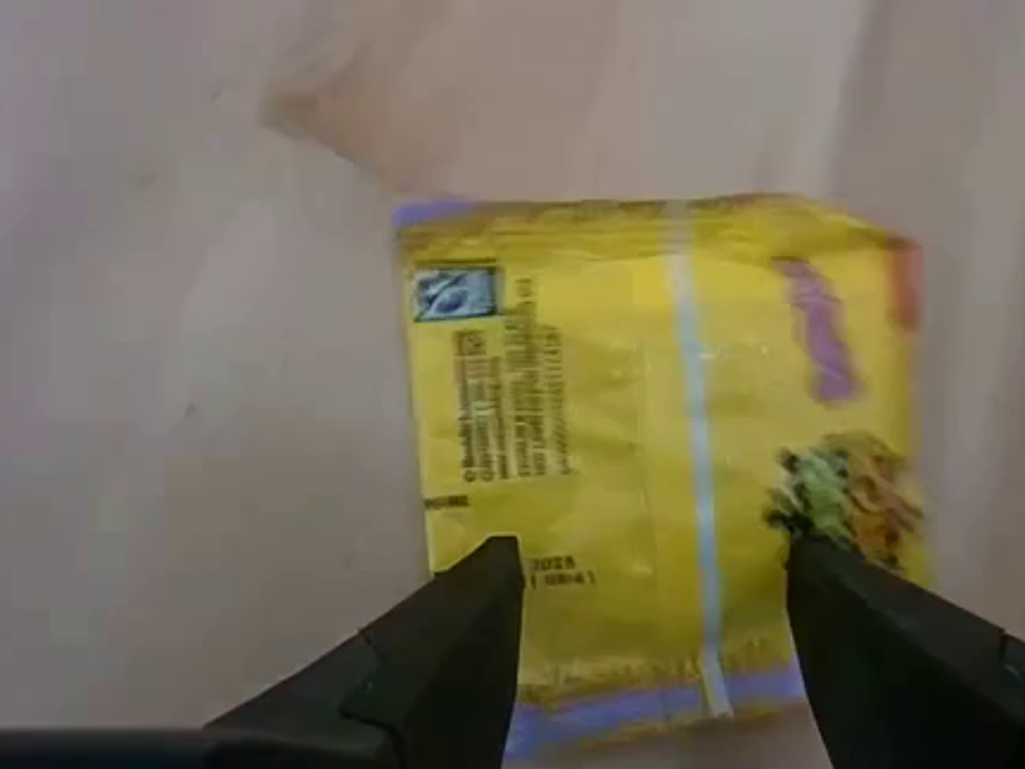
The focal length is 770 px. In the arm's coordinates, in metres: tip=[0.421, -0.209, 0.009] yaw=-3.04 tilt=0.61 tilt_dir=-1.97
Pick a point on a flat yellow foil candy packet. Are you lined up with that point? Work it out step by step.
Flat yellow foil candy packet: pixel (665, 452)
Going straight down, the gripper lands at: (658, 568)
Gap right in the picture ≈ 0.001 m
Gap up in the picture ≈ 0.016 m
Picture right, in the arm's axes = (cos(yaw), sin(yaw)) = (cos(-3.04), sin(-3.04)) = (-0.995, -0.101)
Picture up, in the arm's axes = (-sin(yaw), cos(yaw)) = (0.101, -0.995)
Move = gap right * picture right + gap up * picture up = 0.001 * (-0.995, -0.101) + 0.016 * (0.101, -0.995) = (0.001, -0.016) m
Target = tip + move = (0.421, -0.209) + (0.001, -0.016) = (0.422, -0.225) m
Length of the move = sqrt(0.001^2 + (-0.016)^2) = 0.016 m
Lined up (within 0.02 m)? 0.016 < 0.02, so yes
